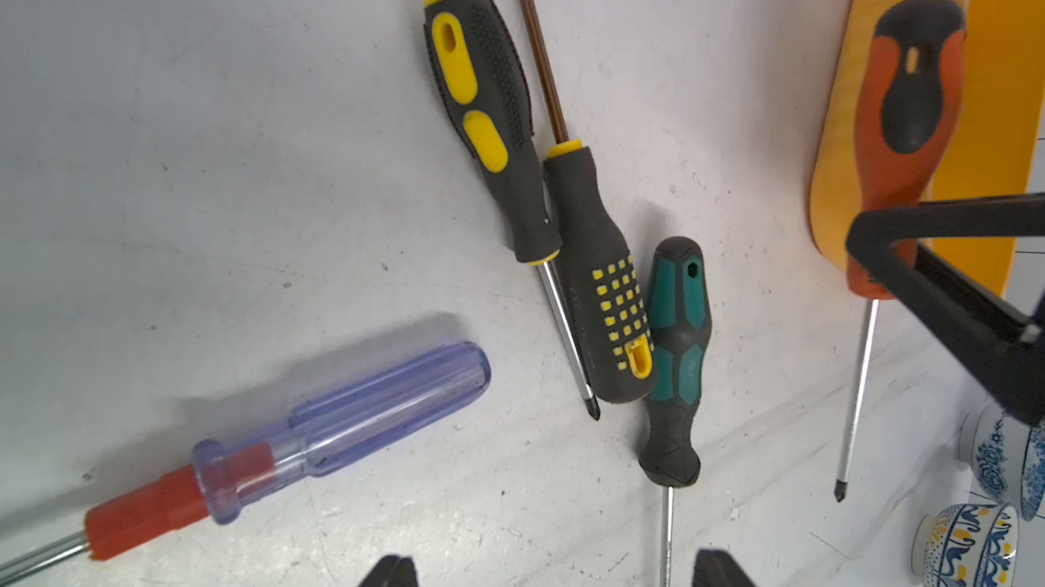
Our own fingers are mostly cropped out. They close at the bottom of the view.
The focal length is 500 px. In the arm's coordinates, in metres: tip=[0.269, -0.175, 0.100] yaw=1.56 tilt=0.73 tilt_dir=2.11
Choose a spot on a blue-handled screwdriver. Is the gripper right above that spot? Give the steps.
Blue-handled screwdriver: at (343, 412)
Where the gripper would land: (395, 445)
Offset right in the picture ≈ -0.014 m
Offset up in the picture ≈ 0.012 m
Picture right, in the arm's axes = (cos(yaw), sin(yaw)) = (cos(1.56), sin(1.56)) = (0.011, 1.000)
Picture up, in the arm's axes = (-sin(yaw), cos(yaw)) = (-1.000, 0.011)
Move = offset right × picture right + offset up × picture up = -0.014 × (0.011, 1.000) + 0.012 × (-1.000, 0.011) = (-0.012, -0.014) m
Target = tip + move = (0.269, -0.175) + (-0.012, -0.014) = (0.257, -0.189) m
Length of the move = √((-0.012)² + (-0.014)²) = 0.018 m
Lined up (within 0.02 m)? 0.018 < 0.02, so yes
